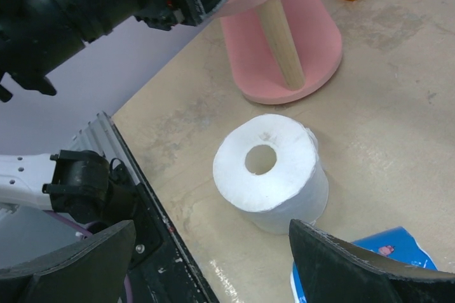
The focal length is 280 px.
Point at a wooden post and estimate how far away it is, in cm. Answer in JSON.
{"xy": [271, 15], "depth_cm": 32.3}
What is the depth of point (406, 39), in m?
0.393
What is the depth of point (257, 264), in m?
0.343
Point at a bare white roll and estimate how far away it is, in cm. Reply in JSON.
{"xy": [269, 177], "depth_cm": 27.7}
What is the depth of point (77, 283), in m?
0.082
